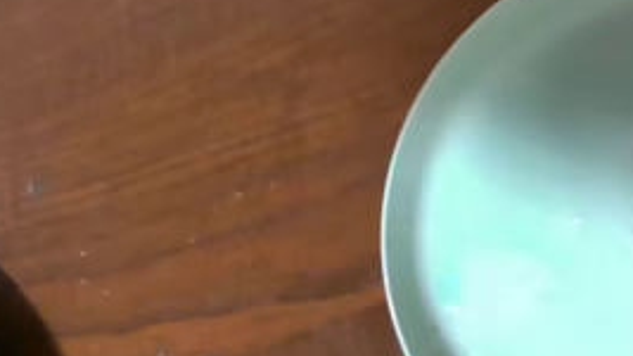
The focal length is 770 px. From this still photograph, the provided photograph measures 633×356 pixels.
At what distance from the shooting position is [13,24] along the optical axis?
0.379 m

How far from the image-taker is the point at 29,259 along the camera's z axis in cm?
34.1

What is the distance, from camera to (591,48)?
25.9 cm

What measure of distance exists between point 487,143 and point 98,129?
0.175m

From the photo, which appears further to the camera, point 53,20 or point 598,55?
point 53,20

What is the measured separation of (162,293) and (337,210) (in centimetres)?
8.1

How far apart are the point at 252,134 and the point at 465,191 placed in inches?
3.81

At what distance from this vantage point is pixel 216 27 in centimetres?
33.6

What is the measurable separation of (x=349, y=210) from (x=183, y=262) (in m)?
0.073

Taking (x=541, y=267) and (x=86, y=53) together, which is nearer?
(x=541, y=267)

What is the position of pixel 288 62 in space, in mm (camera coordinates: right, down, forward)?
(-11, -46, 319)

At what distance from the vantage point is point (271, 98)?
1.044ft

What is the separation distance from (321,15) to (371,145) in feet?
0.201

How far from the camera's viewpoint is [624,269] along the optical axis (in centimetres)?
24.4

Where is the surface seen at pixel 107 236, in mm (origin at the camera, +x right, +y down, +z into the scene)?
(-89, 25, 330)

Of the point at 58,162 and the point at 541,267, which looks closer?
the point at 541,267

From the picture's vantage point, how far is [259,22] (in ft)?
1.079

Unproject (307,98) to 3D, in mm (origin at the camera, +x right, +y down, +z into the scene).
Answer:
(-4, -31, 312)

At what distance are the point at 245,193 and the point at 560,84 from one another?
12.8 centimetres

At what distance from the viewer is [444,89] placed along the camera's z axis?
26.1cm

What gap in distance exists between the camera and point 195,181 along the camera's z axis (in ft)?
1.054
